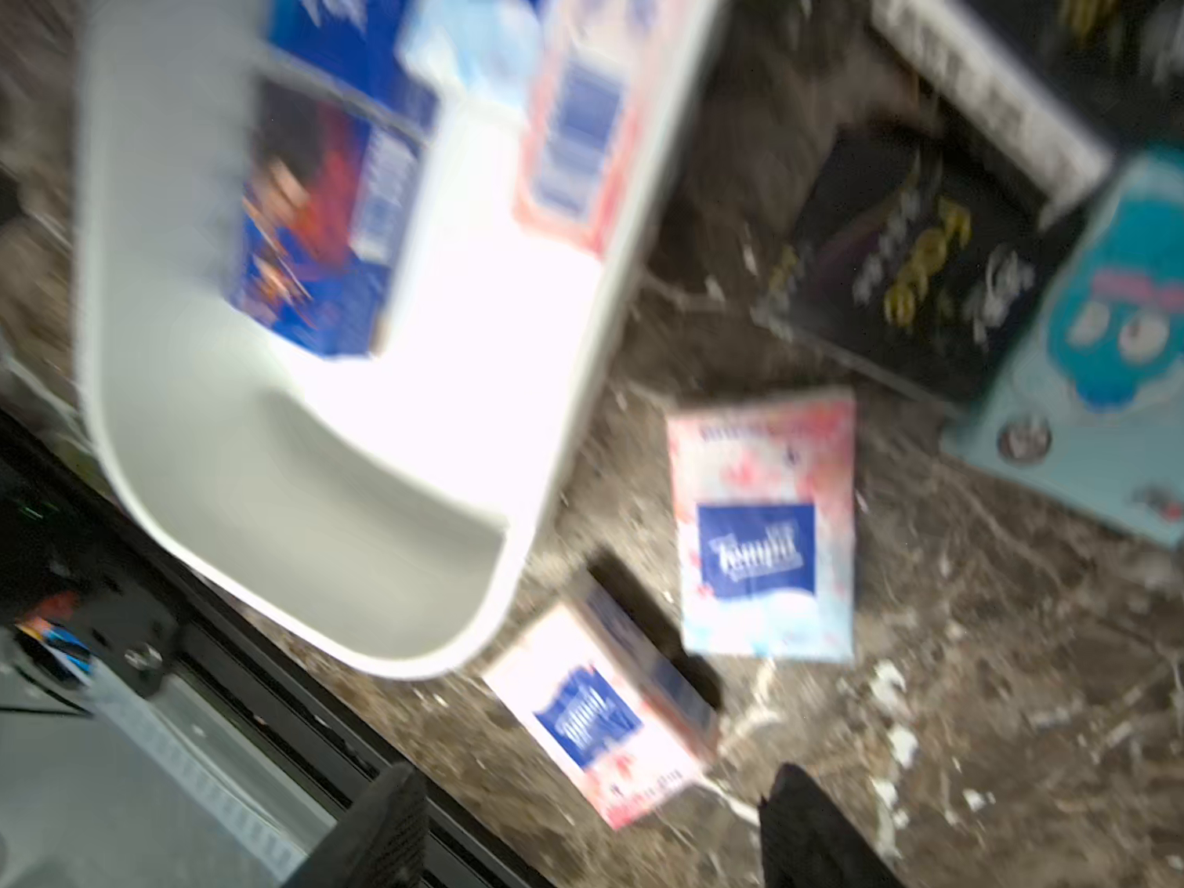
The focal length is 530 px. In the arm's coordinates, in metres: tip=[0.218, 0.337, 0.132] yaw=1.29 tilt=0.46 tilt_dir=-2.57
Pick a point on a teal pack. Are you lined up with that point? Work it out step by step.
Teal pack: pixel (1159, 342)
Going straight down, the gripper lands at: (678, 601)
Error right in the picture ~ 0.109 m
Error up in the picture ~ 0.075 m
Picture right, in the arm's axes = (cos(yaw), sin(yaw)) = (cos(1.29), sin(1.29)) = (0.277, 0.961)
Picture up, in the arm's axes = (-sin(yaw), cos(yaw)) = (-0.961, 0.277)
Move = error right * picture right + error up * picture up = 0.109 * (0.277, 0.961) + 0.075 * (-0.961, 0.277) = (-0.042, 0.126) m
Target = tip + move = (0.218, 0.337) + (-0.042, 0.126) = (0.176, 0.463) m
Distance to move = sqrt((-0.042)**2 + 0.126**2) = 0.133 m
Lined up (within 0.02 m)? 0.133 >= 0.02, so no
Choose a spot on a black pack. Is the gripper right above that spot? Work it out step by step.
Black pack: pixel (916, 268)
Going straight down, the gripper lands at: (678, 601)
Error right in the picture ~ 0.060 m
Error up in the picture ~ 0.094 m
Picture right, in the arm's axes = (cos(yaw), sin(yaw)) = (cos(1.29), sin(1.29)) = (0.277, 0.961)
Picture up, in the arm's axes = (-sin(yaw), cos(yaw)) = (-0.961, 0.277)
Move = error right * picture right + error up * picture up = 0.060 * (0.277, 0.961) + 0.094 * (-0.961, 0.277) = (-0.074, 0.084) m
Target = tip + move = (0.218, 0.337) + (-0.074, 0.084) = (0.144, 0.421) m
Distance to move = sqrt((-0.074)**2 + 0.084**2) = 0.112 m
Lined up (within 0.02 m)? 0.112 >= 0.02, so no
